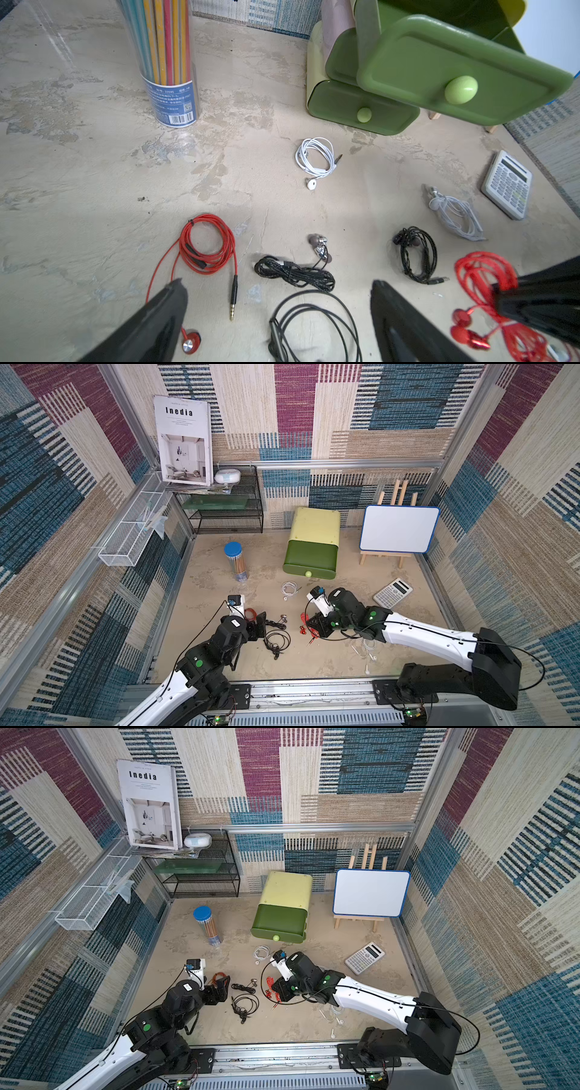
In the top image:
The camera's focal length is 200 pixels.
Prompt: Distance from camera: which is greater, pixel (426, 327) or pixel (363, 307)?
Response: pixel (363, 307)

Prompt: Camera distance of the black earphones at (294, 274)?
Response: 9.1 in

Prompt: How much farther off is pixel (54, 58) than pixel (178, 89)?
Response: 2.2 in

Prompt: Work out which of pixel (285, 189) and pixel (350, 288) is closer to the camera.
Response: pixel (350, 288)

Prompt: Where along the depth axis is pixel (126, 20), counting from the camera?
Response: 7.6 in

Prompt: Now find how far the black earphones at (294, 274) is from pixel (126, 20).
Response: 11.6 in

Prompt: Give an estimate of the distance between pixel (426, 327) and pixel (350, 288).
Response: 8.0 in

